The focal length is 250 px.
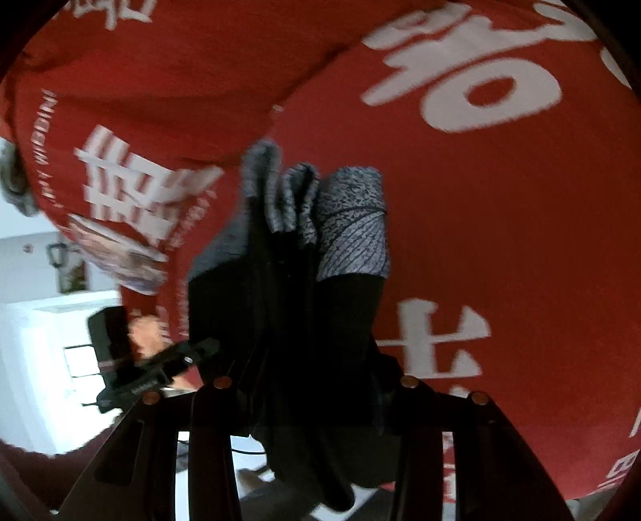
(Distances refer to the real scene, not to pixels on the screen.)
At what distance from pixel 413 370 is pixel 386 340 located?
3.3 cm

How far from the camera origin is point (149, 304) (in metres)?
0.85

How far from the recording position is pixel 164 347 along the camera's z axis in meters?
0.77

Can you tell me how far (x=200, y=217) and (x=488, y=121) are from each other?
1.685ft

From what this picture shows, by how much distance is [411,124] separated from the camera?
166 mm

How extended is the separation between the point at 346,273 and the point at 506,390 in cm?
14.4

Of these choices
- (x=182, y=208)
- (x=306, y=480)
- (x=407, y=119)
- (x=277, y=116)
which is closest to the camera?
(x=306, y=480)

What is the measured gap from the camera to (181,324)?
1.859ft

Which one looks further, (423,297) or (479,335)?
(423,297)

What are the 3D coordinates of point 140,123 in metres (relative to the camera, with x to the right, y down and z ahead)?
(-0.269, -0.236, 0.256)

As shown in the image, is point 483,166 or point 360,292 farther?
point 483,166

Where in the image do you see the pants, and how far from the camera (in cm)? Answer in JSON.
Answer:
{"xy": [305, 281], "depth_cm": 10.9}

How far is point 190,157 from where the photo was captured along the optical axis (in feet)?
1.11

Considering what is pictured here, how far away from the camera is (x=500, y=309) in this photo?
125 mm

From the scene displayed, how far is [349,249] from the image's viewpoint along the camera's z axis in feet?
0.34

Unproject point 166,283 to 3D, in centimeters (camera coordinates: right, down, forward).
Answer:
(-45.4, 2.6, 66.3)

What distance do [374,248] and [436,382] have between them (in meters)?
0.12

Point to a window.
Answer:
(80, 361)

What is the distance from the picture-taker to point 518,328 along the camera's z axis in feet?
0.38
